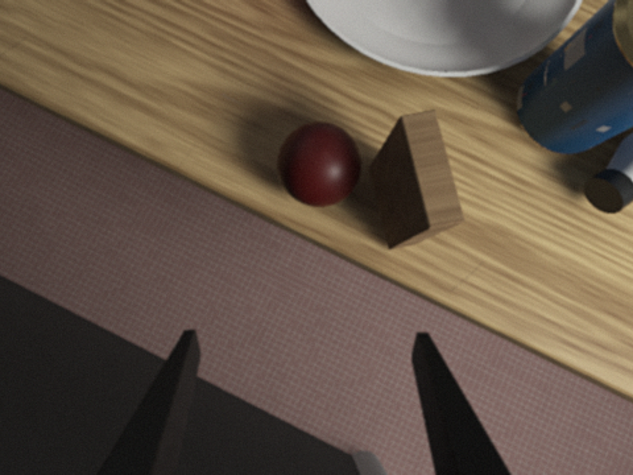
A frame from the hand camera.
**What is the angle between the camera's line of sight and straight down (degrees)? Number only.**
10

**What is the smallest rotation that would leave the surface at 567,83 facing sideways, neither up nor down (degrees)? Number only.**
0

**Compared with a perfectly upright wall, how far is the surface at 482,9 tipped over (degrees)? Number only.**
90

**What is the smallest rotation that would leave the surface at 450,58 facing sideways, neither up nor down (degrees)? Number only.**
69

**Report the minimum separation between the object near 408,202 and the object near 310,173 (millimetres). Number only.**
12

